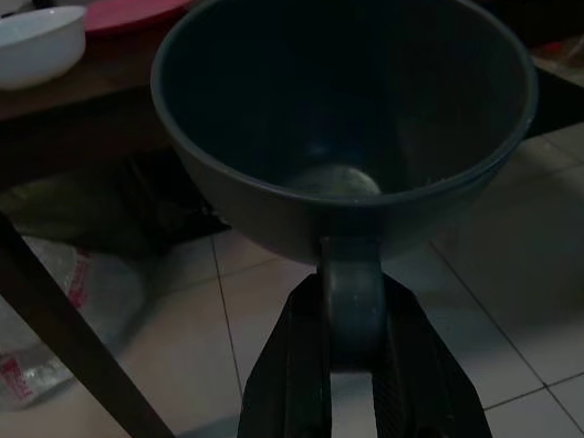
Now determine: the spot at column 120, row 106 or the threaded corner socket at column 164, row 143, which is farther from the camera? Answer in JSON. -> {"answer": null}
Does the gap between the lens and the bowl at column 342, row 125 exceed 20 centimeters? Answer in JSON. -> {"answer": false}
